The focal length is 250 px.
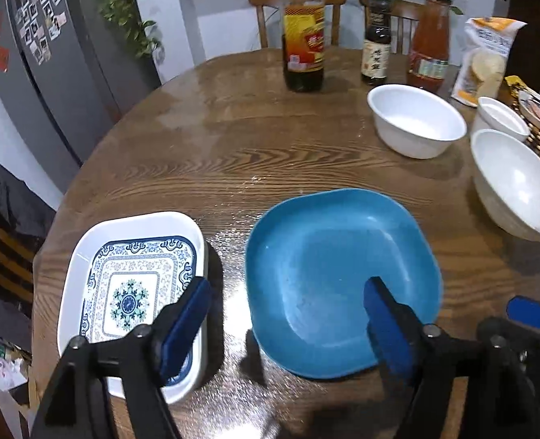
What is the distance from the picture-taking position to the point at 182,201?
0.240m

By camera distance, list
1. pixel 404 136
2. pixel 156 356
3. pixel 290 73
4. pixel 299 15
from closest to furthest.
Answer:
pixel 156 356 → pixel 404 136 → pixel 299 15 → pixel 290 73

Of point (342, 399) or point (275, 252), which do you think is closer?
point (342, 399)

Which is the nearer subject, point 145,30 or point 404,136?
point 404,136

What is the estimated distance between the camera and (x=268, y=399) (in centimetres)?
13.2

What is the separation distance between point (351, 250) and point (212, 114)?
0.274m

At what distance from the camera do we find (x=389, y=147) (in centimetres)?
25.3

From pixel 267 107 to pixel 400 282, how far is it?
0.917 feet

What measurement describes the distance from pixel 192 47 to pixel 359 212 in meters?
1.330

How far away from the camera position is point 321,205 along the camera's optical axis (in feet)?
0.636

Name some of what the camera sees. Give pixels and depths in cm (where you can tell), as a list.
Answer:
- medium bowl (417, 121): 26.0 cm
- round wooden table (248, 145): 27.8 cm
- patterned rectangular plate (135, 295): 17.4 cm
- large bowl (520, 185)
- small bowl (499, 118)
- blue plate (341, 279): 17.1 cm

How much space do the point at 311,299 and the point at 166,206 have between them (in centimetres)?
16.8

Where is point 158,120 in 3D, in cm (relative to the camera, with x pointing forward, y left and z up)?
(35.2, 18.4, 15.8)

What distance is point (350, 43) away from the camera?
3.455ft

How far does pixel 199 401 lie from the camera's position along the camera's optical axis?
0.134 metres

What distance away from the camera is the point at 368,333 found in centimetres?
14.5

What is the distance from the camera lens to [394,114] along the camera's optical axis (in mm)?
265

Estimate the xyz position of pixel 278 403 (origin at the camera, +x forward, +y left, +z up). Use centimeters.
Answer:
(13.0, -0.3, -12.0)
